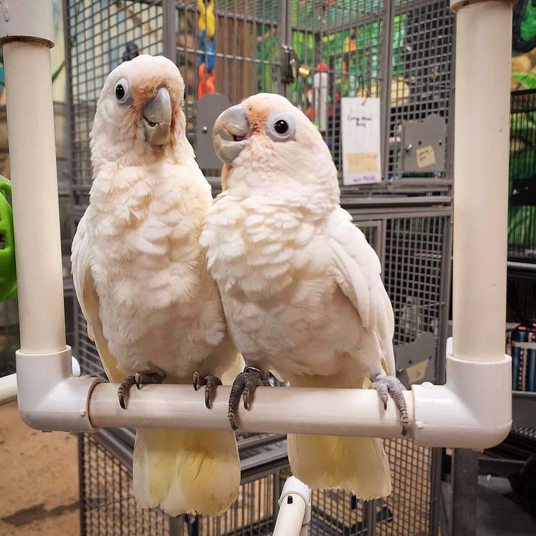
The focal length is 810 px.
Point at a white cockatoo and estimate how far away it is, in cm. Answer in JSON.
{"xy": [155, 279], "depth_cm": 58.9}
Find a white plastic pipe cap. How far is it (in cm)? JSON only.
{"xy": [299, 491], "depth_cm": 72.6}
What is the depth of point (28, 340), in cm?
54.8
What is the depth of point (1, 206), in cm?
55.5
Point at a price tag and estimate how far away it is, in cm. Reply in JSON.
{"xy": [360, 140], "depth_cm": 100.7}
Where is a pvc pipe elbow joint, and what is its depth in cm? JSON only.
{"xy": [465, 406], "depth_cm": 51.4}
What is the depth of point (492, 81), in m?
0.485
